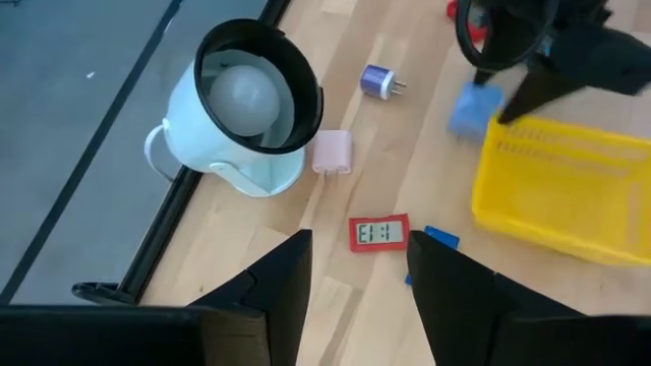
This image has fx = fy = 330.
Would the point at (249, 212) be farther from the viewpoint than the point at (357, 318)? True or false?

True.

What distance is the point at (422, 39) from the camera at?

The depth is 421 mm.

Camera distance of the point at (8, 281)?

The point at (8, 281) sits about 1427 mm away.

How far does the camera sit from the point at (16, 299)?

1392 mm, roughly.

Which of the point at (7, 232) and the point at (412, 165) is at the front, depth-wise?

The point at (412, 165) is nearer the lens.

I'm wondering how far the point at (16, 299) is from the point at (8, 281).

Roughly 102 mm.

